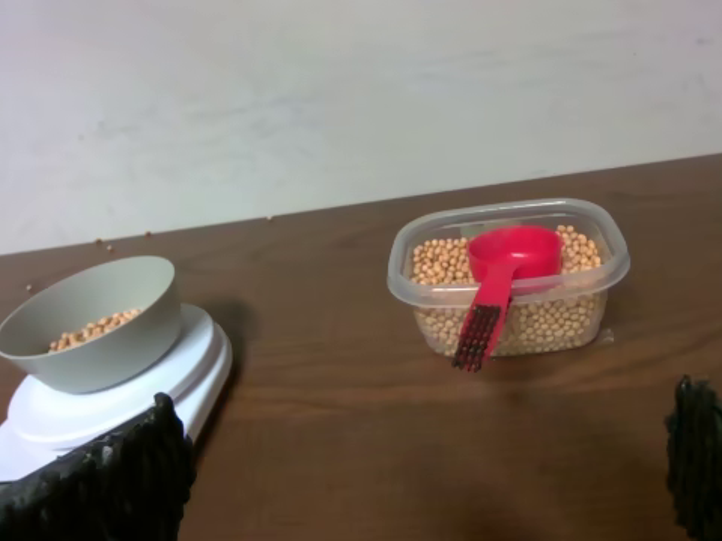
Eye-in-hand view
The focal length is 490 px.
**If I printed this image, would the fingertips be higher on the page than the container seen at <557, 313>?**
No.

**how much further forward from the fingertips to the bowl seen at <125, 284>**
It's 28.1 centimetres.

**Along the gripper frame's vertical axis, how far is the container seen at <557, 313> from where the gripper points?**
Move the gripper 8.7 centimetres down.

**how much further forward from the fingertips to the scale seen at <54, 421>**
It's 17.1 centimetres.

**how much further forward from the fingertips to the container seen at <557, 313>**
It's 20.5 centimetres.

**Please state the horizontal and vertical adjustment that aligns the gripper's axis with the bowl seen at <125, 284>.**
To center the bowl seen at <125, 284> on the tool axis, the gripper moves 24.0 centimetres left and 10.6 centimetres down.

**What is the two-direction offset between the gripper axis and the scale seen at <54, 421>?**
Move the gripper 23.6 centimetres left and 15.0 centimetres down.

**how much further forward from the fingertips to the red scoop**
It's 25.1 centimetres.

